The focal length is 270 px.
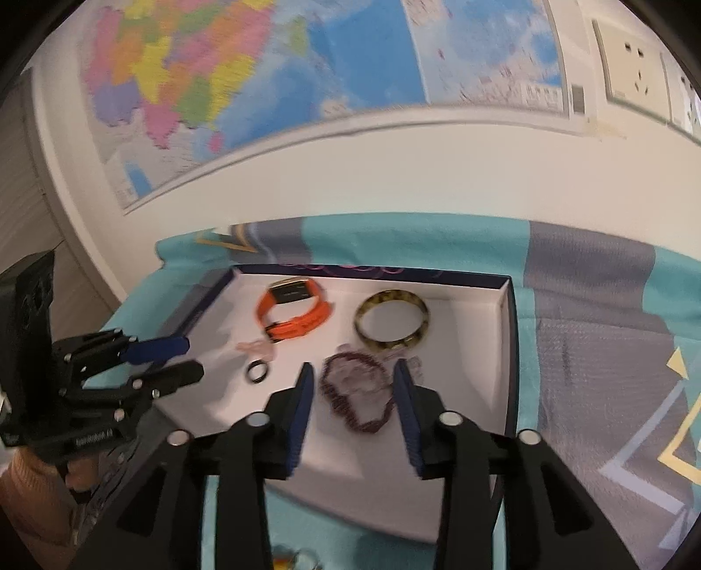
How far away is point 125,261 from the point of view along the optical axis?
75.9cm

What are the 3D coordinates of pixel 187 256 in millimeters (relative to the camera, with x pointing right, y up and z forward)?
(-320, 60, 459)

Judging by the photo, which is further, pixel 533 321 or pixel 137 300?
pixel 137 300

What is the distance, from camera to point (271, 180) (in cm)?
31.6

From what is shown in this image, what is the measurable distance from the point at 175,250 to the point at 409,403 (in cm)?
55.4

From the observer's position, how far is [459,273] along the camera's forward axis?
20.2cm

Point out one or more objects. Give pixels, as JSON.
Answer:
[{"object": "dark red beaded bracelet", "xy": [357, 397]}]

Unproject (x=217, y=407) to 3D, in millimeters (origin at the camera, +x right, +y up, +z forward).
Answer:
(-112, -101, 189)

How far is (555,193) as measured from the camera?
0.630ft

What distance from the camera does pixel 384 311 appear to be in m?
0.229

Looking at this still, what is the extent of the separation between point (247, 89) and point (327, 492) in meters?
0.388

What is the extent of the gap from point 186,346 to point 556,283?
0.342m

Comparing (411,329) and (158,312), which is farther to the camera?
(158,312)

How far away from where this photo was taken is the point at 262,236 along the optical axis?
35.5cm

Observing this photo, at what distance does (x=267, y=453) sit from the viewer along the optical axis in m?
0.064

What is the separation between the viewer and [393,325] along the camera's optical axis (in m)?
0.214

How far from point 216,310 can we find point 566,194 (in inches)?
15.34

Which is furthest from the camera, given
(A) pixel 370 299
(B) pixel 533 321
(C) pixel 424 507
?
(A) pixel 370 299
